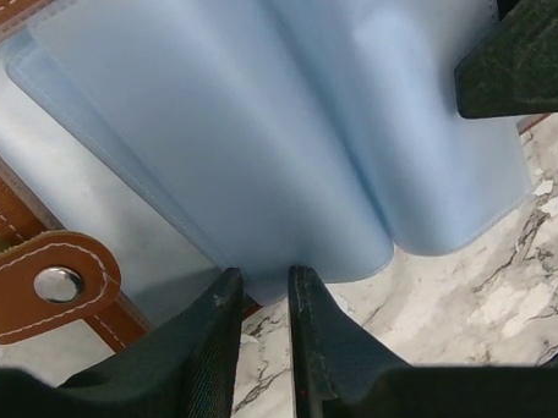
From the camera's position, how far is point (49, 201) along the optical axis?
118 millimetres

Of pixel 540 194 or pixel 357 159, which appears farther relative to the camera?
pixel 540 194

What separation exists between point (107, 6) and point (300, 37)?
0.142 ft

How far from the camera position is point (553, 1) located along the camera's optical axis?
98mm

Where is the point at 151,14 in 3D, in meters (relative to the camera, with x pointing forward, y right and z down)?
(0.114, -0.027, -0.042)

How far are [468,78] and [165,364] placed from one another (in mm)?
85

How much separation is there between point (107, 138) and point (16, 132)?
0.018m

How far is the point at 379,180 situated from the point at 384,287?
0.173ft

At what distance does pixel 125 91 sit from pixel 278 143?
0.037 metres

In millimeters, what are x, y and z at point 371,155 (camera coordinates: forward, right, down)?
(136, 24, -14)

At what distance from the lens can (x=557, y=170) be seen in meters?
0.190

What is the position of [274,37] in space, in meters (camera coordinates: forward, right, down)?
(0.125, -0.001, -0.040)

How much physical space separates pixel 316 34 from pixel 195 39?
0.028 m

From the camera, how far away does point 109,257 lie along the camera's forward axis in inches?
4.29

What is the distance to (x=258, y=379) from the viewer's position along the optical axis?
172mm

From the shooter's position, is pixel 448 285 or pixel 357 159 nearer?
pixel 357 159

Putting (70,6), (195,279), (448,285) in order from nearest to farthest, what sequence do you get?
(70,6) → (195,279) → (448,285)

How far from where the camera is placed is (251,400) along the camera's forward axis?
17.4cm

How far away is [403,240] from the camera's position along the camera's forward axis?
0.497 ft

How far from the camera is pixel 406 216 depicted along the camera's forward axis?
0.469ft

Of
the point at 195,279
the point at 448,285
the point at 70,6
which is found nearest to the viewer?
the point at 70,6

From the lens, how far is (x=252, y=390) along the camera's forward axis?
0.173 metres

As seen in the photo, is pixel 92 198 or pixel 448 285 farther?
pixel 448 285
